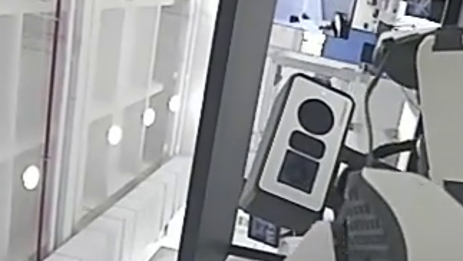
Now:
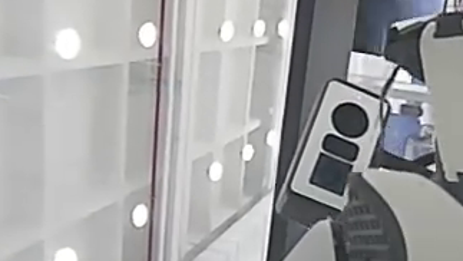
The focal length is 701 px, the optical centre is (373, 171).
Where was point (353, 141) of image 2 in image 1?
[319, 138]
